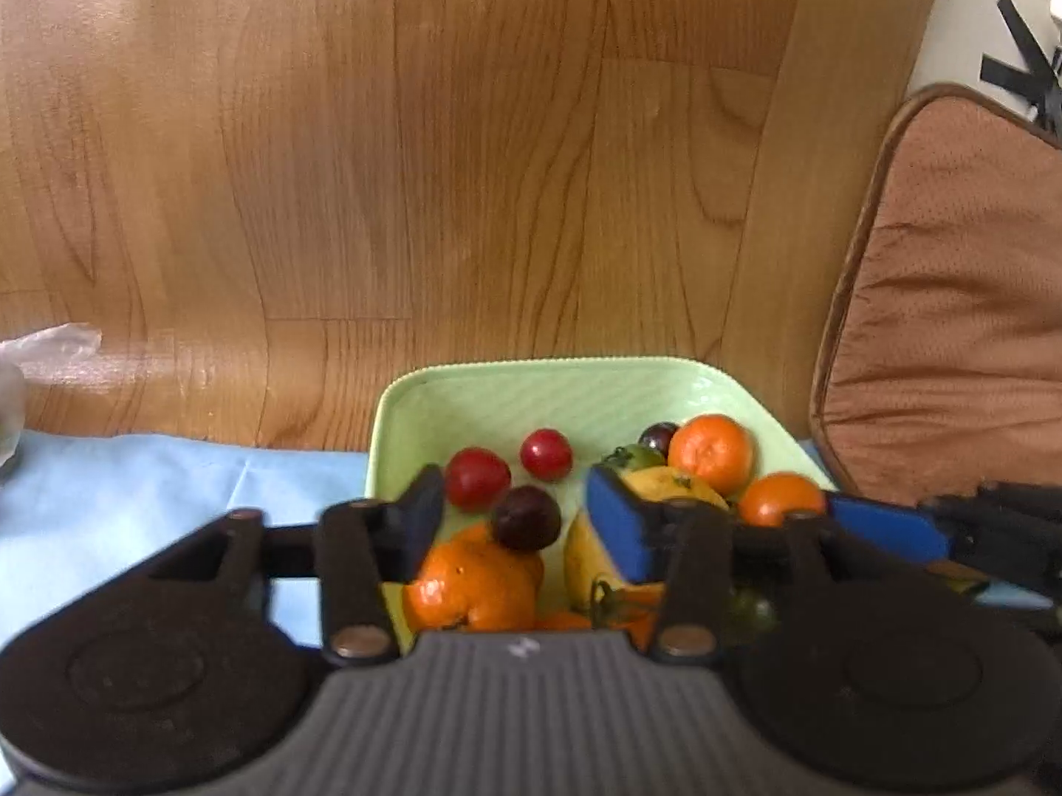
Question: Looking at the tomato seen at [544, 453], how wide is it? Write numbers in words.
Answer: three centimetres

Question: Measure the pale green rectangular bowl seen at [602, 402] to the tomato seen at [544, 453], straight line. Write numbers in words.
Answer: four centimetres

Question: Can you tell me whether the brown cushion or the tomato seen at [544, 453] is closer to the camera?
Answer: the tomato

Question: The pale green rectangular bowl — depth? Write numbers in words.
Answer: twenty-eight centimetres

